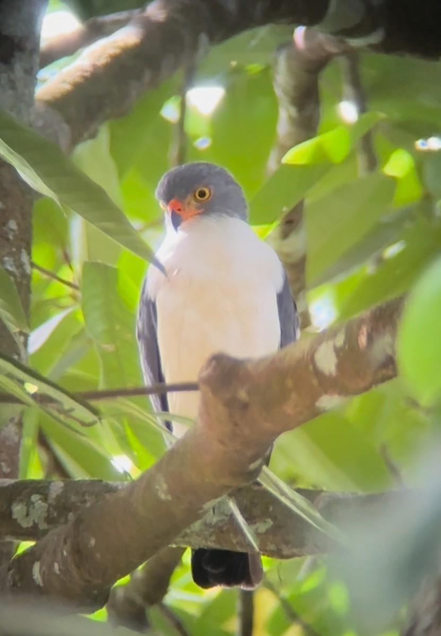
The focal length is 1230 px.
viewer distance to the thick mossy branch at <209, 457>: 741 mm.
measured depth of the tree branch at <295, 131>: 1157 mm.
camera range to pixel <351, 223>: 1007 mm.
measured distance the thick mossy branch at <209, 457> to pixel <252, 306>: 374 mm.
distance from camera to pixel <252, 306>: 1101 mm.
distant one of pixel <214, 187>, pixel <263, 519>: Pixel <214, 187>.
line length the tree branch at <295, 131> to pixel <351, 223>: 183 mm.
